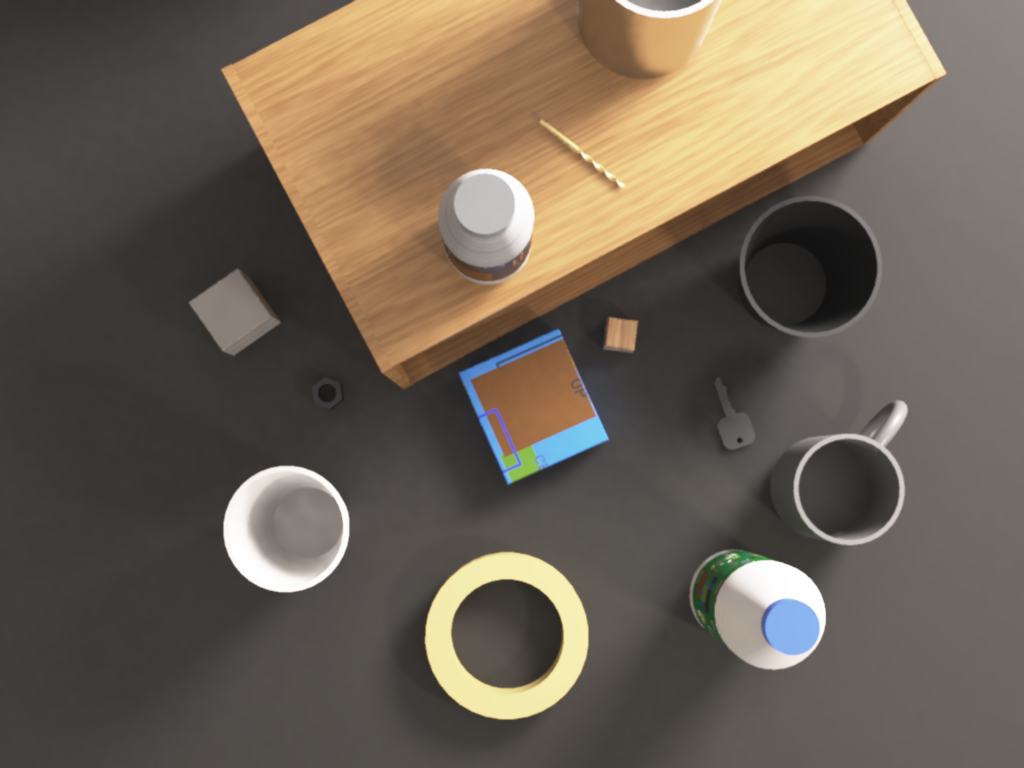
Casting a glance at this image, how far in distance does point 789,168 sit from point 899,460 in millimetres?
214

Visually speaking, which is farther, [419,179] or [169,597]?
[169,597]

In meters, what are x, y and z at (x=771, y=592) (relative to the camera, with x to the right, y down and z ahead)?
(0.146, 0.118, 0.789)

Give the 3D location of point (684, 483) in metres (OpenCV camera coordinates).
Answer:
(0.118, 0.068, 0.956)

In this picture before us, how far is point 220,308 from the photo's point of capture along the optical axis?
36.30 inches

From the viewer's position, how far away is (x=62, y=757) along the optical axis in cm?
94.3

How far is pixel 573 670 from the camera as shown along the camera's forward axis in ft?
3.032

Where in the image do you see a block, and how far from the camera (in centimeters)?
(620, 335), 94.1 centimeters

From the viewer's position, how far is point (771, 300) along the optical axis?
3.148ft

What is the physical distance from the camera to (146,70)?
0.971 metres

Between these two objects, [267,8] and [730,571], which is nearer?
[730,571]

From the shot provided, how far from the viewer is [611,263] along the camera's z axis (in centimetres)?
95.8

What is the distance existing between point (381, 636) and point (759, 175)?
408mm

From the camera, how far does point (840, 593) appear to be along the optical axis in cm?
95.2

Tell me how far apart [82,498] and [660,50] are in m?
0.497

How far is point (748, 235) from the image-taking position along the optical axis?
2.881 feet

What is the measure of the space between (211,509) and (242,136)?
258 millimetres
